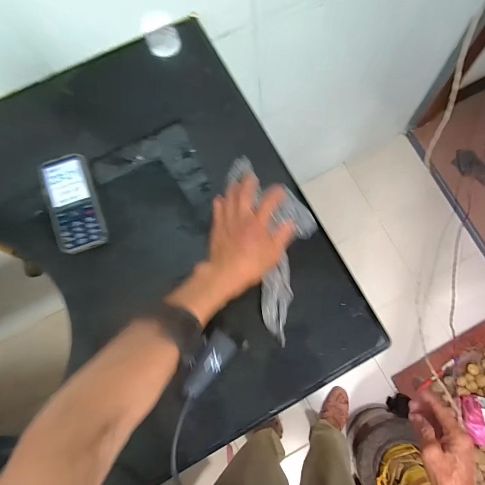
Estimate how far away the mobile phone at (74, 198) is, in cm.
41.8
